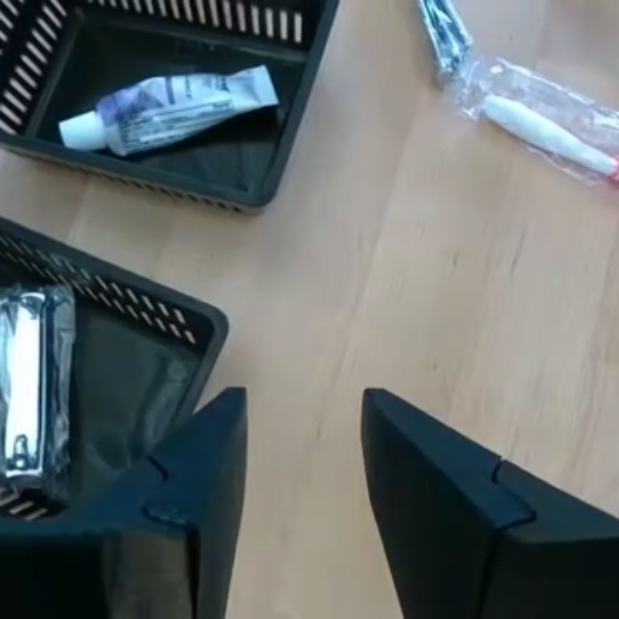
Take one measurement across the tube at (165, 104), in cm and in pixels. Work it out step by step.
Real size ≈ 3.1 cm
Edges: (156, 75), (177, 143)
Size in the image = √((177 - 156)² + (143 - 75)²) = 71 px
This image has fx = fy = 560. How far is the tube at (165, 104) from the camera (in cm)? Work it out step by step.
Depth = focal length · real size / size in the image = 560 · 3.1 / 71 = 24.5 cm
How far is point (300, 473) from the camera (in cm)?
22.9
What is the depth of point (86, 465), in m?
0.239
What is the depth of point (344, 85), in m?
0.262
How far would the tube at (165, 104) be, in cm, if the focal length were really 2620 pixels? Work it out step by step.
Depth = focal length · real size / size in the image = 2620 · 3.1 / 71 = 114.4 cm
